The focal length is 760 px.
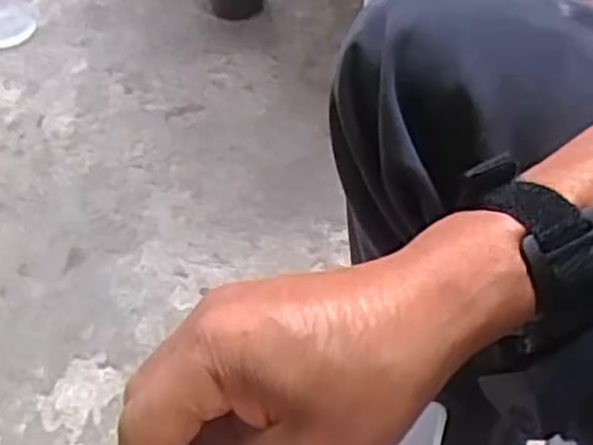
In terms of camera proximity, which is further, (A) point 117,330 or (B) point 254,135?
(B) point 254,135

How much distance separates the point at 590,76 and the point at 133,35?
0.81 meters

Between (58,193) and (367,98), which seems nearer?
(367,98)

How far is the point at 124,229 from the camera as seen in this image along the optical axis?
0.87 metres

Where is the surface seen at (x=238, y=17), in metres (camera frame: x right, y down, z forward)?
(-0.081, -0.286, 1.058)

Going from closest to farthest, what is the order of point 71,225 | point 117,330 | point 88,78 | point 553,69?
point 553,69 → point 117,330 → point 71,225 → point 88,78

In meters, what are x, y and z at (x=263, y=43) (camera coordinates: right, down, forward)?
(-0.045, -0.243, 1.030)

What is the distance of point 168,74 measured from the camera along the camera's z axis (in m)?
1.00

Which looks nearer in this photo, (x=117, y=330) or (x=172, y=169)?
(x=117, y=330)

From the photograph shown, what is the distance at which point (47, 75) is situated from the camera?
101.3 cm

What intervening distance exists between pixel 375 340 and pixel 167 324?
565 mm

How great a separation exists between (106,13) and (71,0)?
0.07 meters

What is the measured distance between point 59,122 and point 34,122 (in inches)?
1.20

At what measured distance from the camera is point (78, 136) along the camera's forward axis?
94.8cm

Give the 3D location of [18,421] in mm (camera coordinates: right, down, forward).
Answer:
(-267, 191, 751)

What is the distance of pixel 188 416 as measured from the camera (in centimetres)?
26.1

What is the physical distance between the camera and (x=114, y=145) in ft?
3.07

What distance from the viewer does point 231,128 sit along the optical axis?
93.6 cm

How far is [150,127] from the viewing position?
0.95m

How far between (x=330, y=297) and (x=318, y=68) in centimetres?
75.9

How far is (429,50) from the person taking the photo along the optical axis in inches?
13.47

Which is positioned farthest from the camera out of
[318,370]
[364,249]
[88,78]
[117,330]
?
[88,78]

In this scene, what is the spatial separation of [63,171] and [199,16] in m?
0.31
